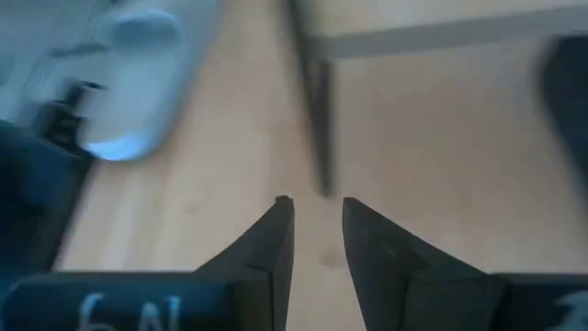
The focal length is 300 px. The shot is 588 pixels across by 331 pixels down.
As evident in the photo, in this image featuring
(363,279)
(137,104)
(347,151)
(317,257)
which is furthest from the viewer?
(137,104)

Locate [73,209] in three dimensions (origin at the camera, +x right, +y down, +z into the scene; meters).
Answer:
(-0.214, 0.041, 0.285)

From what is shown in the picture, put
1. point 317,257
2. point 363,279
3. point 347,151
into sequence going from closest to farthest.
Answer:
point 363,279
point 317,257
point 347,151

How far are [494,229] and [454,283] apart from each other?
185mm

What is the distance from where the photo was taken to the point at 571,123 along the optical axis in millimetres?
196

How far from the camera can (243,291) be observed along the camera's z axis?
0.038 meters

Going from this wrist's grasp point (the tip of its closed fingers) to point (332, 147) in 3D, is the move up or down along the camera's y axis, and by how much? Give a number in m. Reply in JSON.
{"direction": "up", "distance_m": 0.035}

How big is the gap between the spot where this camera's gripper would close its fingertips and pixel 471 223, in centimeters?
14.4

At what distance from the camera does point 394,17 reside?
0.307 m

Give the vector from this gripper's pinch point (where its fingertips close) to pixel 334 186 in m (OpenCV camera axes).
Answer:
(0.021, -0.003, 0.126)

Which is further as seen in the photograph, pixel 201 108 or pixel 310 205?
pixel 201 108

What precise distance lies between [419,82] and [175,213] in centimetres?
24.3

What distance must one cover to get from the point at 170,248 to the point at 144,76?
0.618ft

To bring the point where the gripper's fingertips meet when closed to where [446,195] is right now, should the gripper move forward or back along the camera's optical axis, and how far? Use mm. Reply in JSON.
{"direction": "forward", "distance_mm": 104}

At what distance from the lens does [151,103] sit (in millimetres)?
293

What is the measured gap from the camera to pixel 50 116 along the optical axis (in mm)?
274

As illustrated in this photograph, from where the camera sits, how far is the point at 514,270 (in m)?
0.183

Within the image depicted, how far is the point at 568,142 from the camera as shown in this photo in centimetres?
20.2

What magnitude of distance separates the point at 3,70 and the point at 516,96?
2.255 feet

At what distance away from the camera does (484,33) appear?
27.2 centimetres

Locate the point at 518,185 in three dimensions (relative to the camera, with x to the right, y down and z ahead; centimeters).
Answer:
(15.6, 1.3, 20.6)

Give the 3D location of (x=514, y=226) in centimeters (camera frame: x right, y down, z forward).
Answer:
(14.5, 4.0, 19.4)

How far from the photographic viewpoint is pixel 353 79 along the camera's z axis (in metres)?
0.281

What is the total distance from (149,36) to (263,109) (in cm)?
16.3

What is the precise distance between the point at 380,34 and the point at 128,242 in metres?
0.308

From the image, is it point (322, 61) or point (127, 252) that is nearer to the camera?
point (127, 252)

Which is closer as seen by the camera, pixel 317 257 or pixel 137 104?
pixel 317 257
